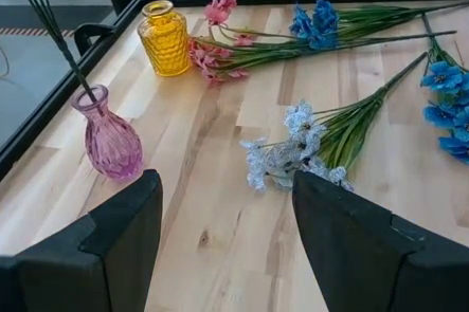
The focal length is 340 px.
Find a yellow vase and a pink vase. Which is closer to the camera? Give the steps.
Yellow vase: at (163, 30), depth ≈ 48.5 cm
Pink vase: at (111, 139), depth ≈ 36.1 cm
Compare the depths: 36.1 < 48.5
Answer: pink vase
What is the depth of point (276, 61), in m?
0.508
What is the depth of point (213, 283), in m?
0.295
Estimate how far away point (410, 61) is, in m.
0.456
